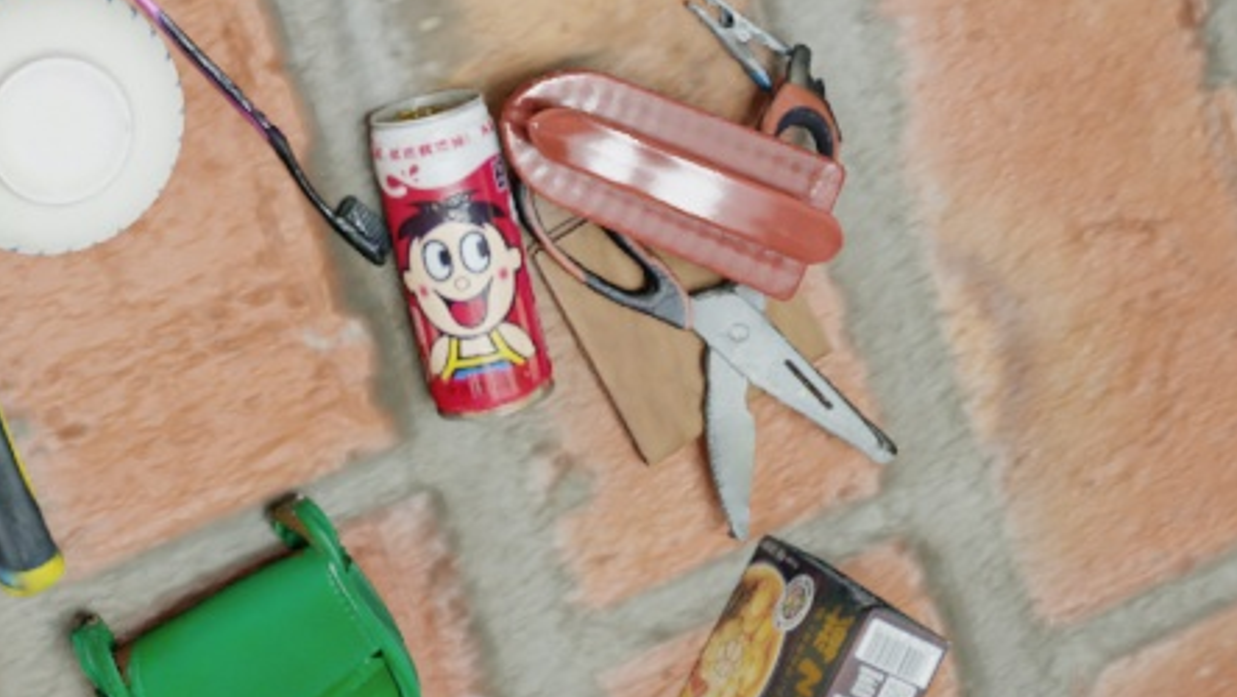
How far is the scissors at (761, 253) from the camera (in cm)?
110.7
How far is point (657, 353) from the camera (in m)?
1.117
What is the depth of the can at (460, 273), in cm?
108.2
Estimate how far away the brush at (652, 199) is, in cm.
105.4
